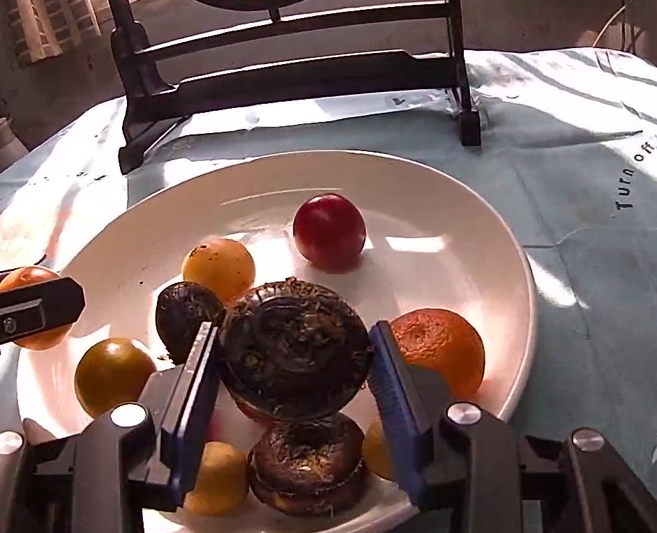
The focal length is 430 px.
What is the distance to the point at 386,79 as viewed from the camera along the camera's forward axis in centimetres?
38.7

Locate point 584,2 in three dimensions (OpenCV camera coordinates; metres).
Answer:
(0.615, -0.590, 0.728)

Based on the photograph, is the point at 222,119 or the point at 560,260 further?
the point at 222,119

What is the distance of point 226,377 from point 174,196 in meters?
0.209

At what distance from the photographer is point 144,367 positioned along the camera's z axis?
0.171 m

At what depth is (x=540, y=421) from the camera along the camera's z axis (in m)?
0.153

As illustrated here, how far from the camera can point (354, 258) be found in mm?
236

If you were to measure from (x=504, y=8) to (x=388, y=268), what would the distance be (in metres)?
0.887

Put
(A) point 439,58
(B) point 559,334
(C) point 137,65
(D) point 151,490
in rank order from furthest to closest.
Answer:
(C) point 137,65
(A) point 439,58
(B) point 559,334
(D) point 151,490

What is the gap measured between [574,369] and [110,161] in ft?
1.565

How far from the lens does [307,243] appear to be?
0.230 metres

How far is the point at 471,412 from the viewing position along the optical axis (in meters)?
0.080

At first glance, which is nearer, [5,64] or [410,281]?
[410,281]

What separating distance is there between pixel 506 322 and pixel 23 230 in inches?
15.97

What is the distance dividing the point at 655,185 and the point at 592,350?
160mm

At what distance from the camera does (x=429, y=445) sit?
75 millimetres

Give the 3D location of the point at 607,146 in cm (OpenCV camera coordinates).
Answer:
(22.7, -9.0, 28.3)

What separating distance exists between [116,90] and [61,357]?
115.1 centimetres

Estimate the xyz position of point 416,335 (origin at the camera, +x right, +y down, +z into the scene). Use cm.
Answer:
(3.2, 2.5, 15.2)

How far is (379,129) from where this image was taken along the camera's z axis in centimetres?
38.8

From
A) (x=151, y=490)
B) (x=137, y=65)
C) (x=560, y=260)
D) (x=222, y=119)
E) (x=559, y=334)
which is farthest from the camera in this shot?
(x=222, y=119)

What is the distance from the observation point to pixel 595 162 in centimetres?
27.2

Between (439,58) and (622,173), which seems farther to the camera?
(439,58)
